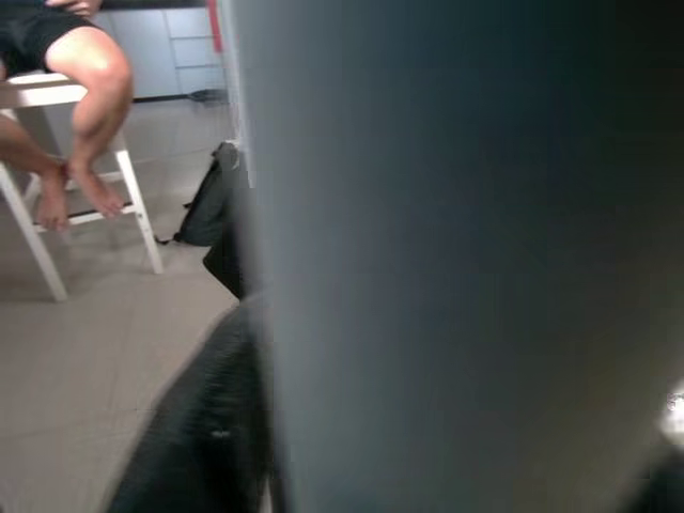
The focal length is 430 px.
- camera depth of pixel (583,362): 55mm
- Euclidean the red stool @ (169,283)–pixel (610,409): not in this picture
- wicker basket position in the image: wicker basket not found
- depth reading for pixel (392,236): 51mm
